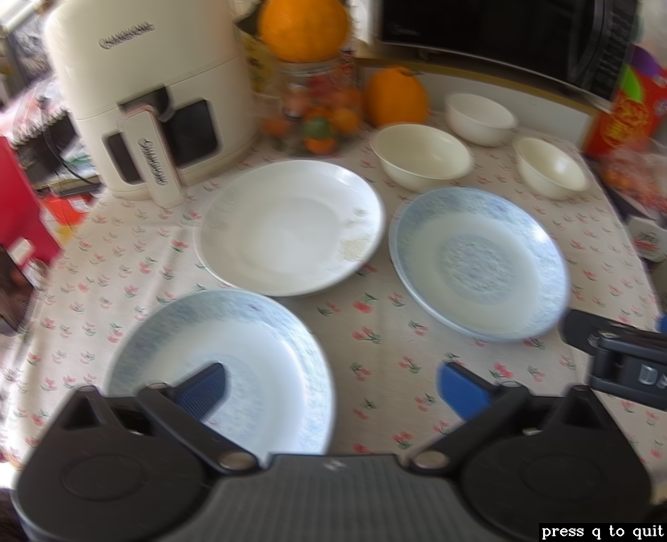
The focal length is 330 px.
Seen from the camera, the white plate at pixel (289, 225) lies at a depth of 12.9in.
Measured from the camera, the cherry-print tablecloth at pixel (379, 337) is 10.1in away.
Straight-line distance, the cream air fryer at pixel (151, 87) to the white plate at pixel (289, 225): 8.4in.
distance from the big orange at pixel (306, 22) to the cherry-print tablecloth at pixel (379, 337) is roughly 12.1in
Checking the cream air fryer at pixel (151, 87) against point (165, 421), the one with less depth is point (165, 421).
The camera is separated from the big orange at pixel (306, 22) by 10.0in.
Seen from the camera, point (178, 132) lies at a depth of 12.4in.
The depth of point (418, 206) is 12.4in.
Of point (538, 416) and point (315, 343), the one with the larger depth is point (315, 343).
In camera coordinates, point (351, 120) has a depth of 15.4in.
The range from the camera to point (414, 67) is 18.4in.
